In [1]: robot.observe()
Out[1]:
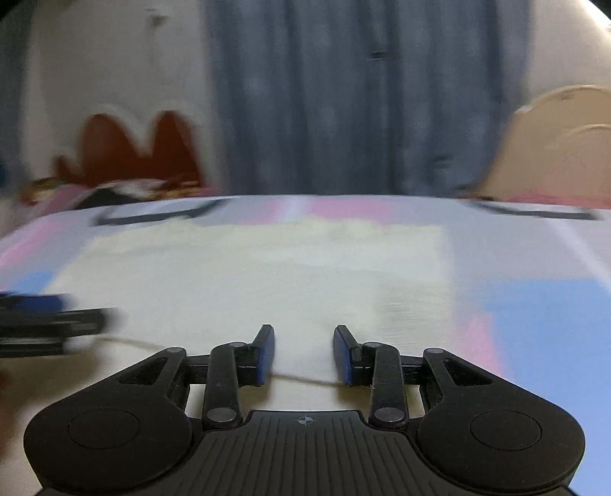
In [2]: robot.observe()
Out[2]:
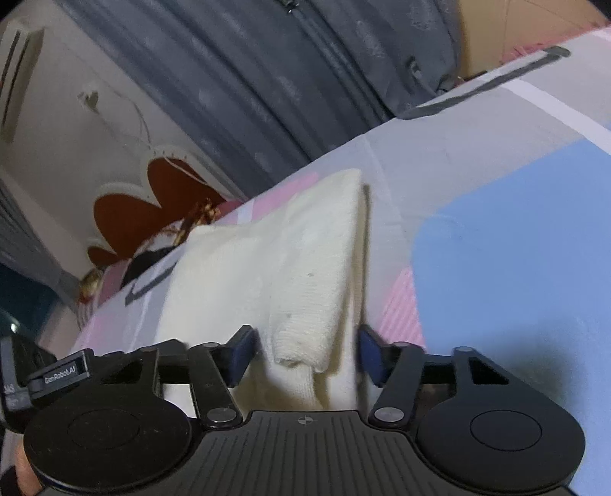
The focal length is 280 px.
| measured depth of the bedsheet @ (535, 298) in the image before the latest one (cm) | 16 |
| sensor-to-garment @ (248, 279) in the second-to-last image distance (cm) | 22 |
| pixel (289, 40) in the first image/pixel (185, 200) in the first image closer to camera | pixel (185, 200) in the first image |
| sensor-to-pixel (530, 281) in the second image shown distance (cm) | 10 |
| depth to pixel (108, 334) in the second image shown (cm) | 43 |
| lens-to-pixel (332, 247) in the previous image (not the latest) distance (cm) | 24 |
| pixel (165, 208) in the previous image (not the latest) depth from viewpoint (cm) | 37 |
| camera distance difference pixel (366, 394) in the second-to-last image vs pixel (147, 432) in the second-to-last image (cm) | 9 |
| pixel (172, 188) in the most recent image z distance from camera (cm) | 129 |
